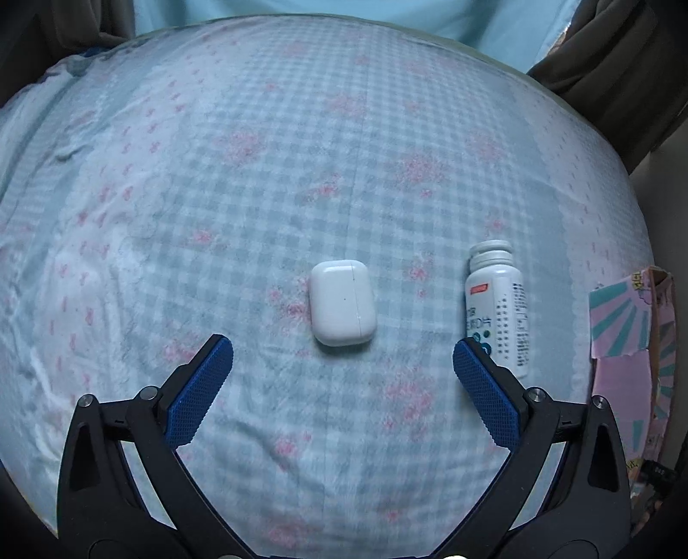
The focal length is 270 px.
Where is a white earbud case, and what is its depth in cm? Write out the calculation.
Position in the image: (342, 302)
Edges: (337, 260), (345, 345)
Size in the image = √((345 − 337)² + (345 − 260)²) = 85 px
Real size ≈ 5.8 cm
Distance from the camera = focal length × real size / size in the image = 270 × 5.8 / 85 = 18.4 cm
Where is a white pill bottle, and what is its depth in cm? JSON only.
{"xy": [498, 305], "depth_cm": 16.5}
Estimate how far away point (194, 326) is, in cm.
17.1
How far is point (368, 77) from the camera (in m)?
0.28
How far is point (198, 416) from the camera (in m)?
0.07
